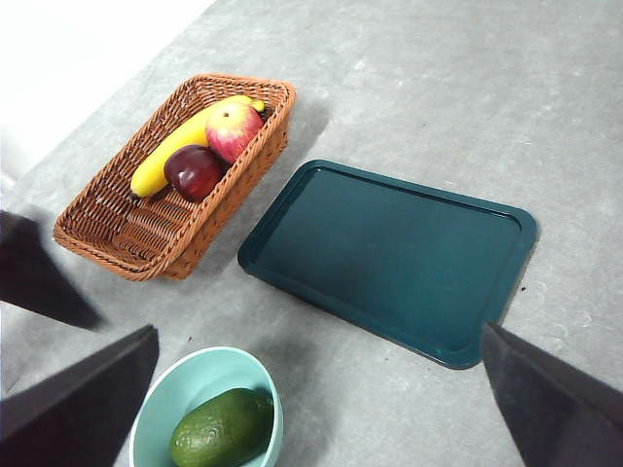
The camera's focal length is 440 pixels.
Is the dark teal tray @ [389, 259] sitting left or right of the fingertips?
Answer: right
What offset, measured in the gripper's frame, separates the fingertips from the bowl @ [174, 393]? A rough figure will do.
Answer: 12cm left, 18cm down, 19cm forward
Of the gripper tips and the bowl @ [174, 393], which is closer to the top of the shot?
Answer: the gripper tips
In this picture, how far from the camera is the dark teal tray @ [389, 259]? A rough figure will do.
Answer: ~42cm
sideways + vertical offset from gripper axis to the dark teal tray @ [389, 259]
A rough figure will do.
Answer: 7cm right, 11cm down
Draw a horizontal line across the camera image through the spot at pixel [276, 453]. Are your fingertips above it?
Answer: yes
